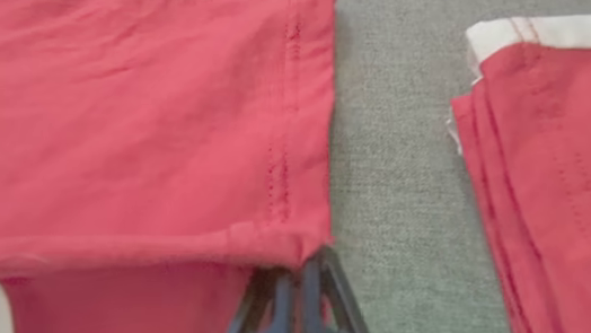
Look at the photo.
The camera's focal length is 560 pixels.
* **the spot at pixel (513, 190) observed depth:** 13.5 cm.
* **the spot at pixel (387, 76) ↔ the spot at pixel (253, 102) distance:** 4.8 cm.
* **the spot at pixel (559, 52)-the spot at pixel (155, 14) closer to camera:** The spot at pixel (559, 52).
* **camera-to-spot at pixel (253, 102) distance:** 17.7 cm.
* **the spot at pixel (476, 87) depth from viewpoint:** 15.5 cm.
